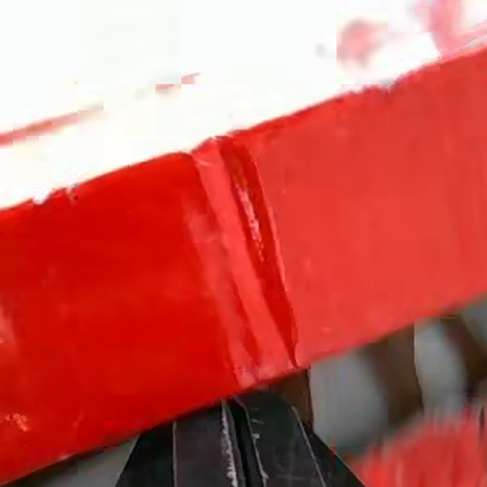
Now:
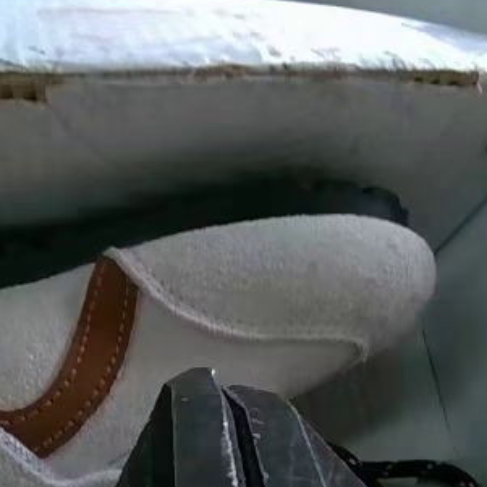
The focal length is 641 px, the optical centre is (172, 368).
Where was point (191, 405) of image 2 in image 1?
on the gripper
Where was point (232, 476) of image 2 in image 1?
on the gripper
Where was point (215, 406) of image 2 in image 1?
on the gripper
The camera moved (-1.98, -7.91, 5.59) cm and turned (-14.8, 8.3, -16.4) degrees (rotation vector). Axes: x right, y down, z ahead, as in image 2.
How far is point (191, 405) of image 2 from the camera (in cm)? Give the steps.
In image 1: it moves with the camera, so can't triangulate
Estimated depth: about 8.2 cm
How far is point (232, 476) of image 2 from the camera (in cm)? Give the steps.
In image 1: it moves with the camera, so can't triangulate
Estimated depth: about 7.0 cm
